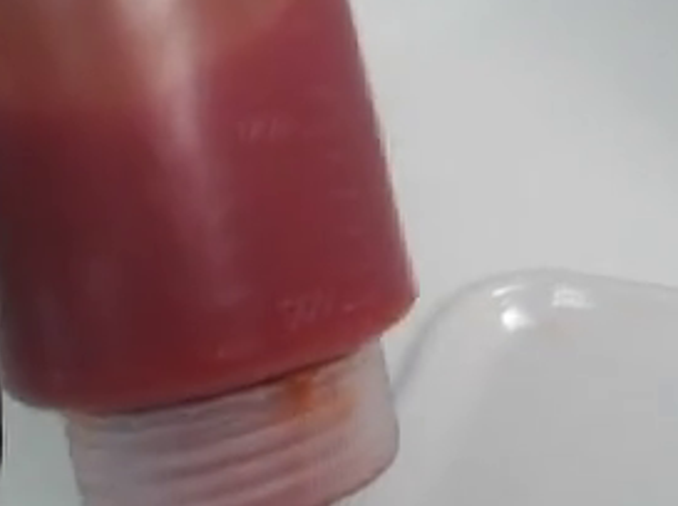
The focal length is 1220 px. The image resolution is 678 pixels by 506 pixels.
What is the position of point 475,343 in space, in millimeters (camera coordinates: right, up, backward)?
(41, -27, -370)

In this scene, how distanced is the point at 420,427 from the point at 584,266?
0.263ft

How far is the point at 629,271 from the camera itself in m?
0.38

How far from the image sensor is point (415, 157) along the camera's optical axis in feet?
1.46

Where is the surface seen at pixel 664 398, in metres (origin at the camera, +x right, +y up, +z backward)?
(0.089, -0.039, -0.343)

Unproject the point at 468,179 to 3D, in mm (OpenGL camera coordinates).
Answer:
(46, 26, -431)

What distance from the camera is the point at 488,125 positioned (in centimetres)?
45.3

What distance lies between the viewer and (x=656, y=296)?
37.0 centimetres

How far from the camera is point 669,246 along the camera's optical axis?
38.8cm

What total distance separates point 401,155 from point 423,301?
0.08 meters

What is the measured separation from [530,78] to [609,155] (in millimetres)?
59

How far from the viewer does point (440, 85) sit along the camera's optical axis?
0.48 metres

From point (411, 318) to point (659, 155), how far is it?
109 millimetres

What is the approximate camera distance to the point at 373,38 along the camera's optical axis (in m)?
0.51

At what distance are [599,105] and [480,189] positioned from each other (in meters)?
0.06

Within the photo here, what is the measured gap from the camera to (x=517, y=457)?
1.113ft

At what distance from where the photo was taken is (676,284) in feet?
1.23
